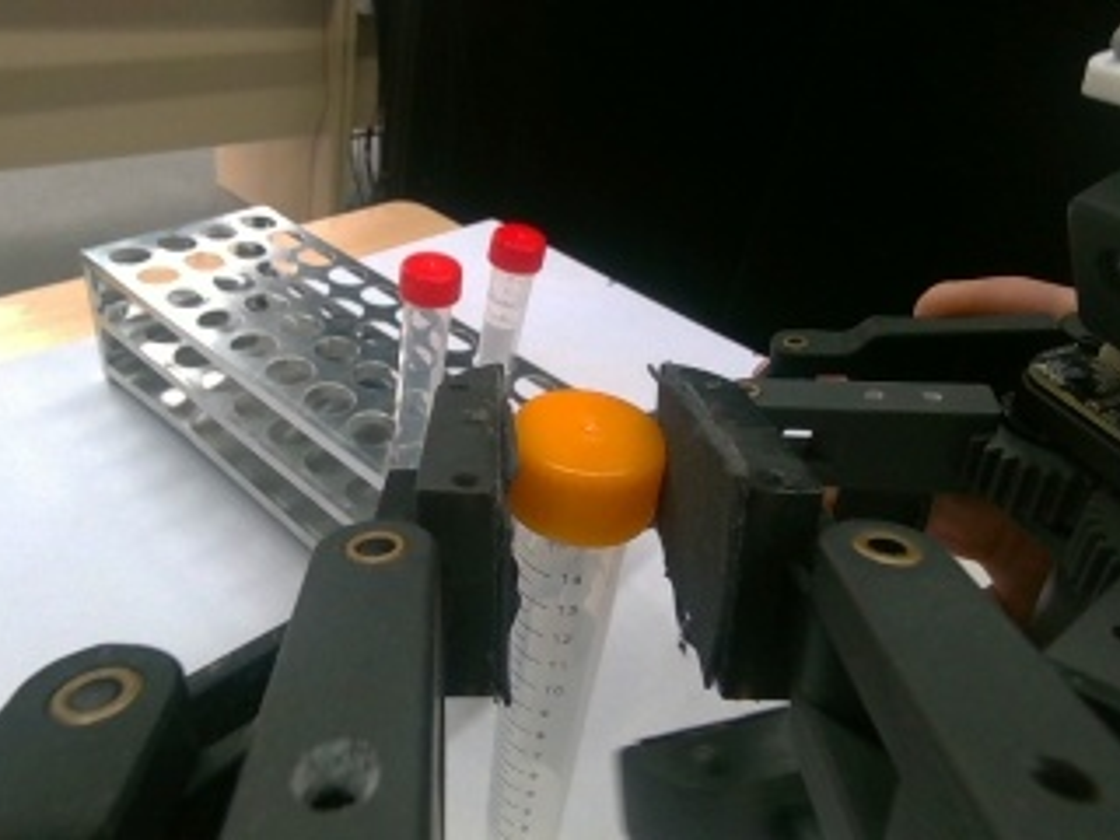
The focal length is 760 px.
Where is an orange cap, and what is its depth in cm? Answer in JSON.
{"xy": [582, 491], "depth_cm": 9.0}
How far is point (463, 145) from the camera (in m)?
1.50
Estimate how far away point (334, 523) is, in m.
0.31
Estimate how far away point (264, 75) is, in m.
1.60
